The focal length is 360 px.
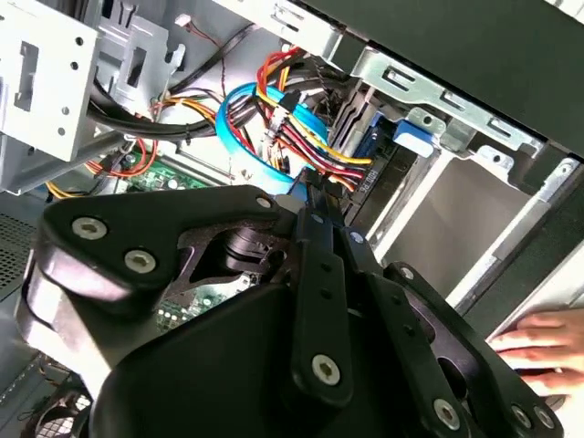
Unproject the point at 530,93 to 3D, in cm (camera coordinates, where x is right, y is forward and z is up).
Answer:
(8.9, 13.3, 4.6)

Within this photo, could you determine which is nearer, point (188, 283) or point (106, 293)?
point (106, 293)

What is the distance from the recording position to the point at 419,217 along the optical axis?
11.99 inches

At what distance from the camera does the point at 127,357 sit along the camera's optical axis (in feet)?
0.20

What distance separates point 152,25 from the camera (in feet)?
0.77

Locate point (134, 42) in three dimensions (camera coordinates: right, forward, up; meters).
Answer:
(-0.105, 0.241, 0.117)

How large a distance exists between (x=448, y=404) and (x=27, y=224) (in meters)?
0.37

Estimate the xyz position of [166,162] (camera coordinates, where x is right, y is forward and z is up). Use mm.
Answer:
(-113, 329, 49)

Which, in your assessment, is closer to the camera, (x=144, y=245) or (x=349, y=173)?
(x=144, y=245)

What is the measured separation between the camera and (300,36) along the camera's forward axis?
0.13 meters

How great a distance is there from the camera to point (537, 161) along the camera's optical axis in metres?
0.15

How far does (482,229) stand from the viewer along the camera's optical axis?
20.8cm

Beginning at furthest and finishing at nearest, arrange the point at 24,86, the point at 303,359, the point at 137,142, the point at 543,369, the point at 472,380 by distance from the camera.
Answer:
the point at 543,369, the point at 137,142, the point at 24,86, the point at 472,380, the point at 303,359

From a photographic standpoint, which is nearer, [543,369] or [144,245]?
[144,245]

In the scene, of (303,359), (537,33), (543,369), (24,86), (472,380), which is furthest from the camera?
(543,369)

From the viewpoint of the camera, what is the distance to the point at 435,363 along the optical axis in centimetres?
7.8

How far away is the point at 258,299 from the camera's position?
0.275 feet

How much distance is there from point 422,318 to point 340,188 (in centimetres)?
7.2

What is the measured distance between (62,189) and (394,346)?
367mm

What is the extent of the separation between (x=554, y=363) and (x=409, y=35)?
0.36 metres

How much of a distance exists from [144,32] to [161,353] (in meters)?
0.24

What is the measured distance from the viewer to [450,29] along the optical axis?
0.13 metres

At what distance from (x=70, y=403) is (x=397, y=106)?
1.313 ft
